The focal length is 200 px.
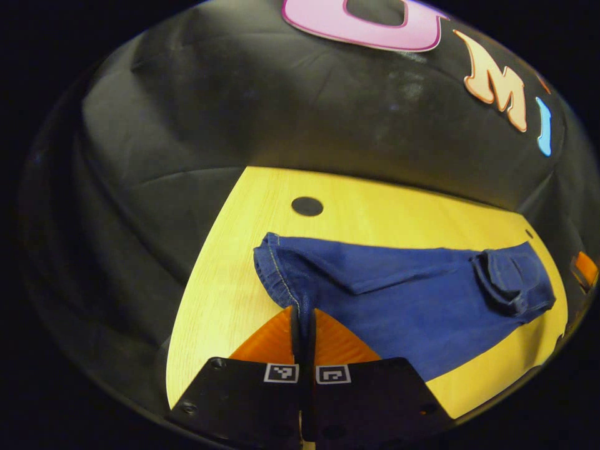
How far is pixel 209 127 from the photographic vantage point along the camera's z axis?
0.345 m

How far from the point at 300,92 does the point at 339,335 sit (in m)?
0.390

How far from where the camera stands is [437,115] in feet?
0.899

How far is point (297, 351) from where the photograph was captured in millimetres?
83

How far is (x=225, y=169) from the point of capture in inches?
16.74

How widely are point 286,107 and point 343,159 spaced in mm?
174

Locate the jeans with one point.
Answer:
(409, 300)

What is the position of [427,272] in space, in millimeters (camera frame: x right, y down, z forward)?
(174, 74, 228)

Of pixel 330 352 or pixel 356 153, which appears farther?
pixel 356 153

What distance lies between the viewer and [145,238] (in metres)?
0.501

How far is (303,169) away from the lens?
43.0 cm

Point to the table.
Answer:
(221, 300)

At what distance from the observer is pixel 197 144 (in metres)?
0.375

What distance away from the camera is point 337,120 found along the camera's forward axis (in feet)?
1.087

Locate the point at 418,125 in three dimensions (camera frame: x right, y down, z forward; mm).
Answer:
(237, -233, 307)

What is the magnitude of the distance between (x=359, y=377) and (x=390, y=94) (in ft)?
1.395

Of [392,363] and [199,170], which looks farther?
[199,170]

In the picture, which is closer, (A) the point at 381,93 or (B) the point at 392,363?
(B) the point at 392,363
